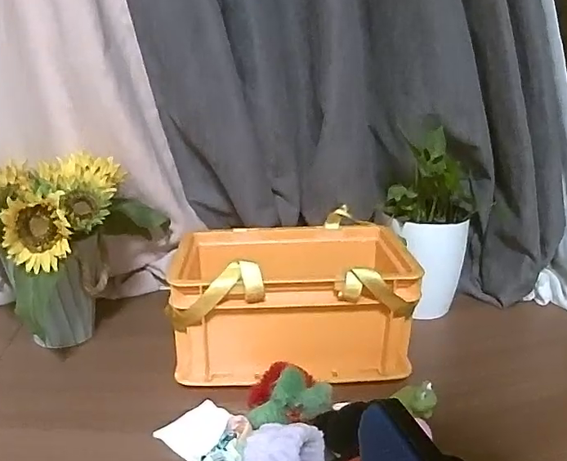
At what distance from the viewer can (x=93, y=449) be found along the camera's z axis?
45.9 centimetres

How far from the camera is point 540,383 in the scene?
1.884 ft

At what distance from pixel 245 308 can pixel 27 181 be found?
30.7 cm

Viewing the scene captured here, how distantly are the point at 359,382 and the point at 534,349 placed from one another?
287mm

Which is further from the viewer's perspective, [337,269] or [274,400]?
[337,269]

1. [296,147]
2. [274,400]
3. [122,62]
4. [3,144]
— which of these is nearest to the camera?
[274,400]

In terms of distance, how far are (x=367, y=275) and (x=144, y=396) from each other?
0.29 meters

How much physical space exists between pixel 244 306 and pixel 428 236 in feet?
0.99

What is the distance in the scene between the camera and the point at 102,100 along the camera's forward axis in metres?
0.70

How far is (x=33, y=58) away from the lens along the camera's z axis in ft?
2.20

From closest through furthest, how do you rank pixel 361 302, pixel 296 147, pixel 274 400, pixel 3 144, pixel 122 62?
pixel 274 400
pixel 361 302
pixel 3 144
pixel 122 62
pixel 296 147

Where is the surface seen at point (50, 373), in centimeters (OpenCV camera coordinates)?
(-30.1, 19.1, 58.9)

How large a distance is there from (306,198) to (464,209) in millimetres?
262

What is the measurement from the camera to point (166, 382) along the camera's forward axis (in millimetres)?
585

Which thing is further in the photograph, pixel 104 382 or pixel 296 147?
pixel 296 147

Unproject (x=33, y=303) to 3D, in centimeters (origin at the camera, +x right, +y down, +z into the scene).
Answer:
(-29.6, 8.8, 54.2)

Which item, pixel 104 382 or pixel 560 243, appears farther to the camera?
pixel 560 243

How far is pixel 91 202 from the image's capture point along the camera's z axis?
58.7cm

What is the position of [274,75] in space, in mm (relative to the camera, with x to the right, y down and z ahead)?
(-6, -240, 760)

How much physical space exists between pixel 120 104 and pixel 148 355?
37.6 centimetres

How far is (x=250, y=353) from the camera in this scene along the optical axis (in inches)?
22.53

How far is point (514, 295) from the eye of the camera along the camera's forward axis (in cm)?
77.3

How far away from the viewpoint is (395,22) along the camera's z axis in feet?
2.46
